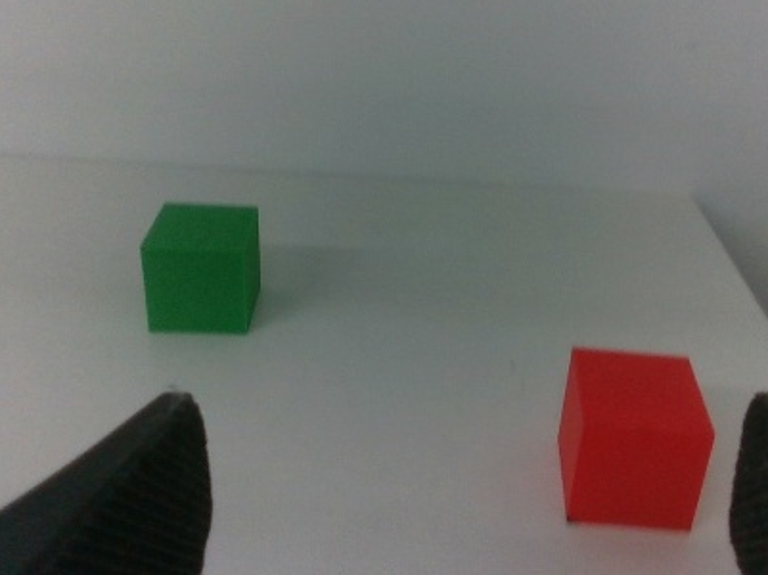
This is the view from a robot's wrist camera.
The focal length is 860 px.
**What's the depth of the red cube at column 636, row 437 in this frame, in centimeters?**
33.2cm

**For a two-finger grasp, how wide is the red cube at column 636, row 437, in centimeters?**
6.2cm

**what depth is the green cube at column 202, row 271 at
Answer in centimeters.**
43.7cm

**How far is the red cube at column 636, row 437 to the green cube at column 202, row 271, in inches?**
9.0in

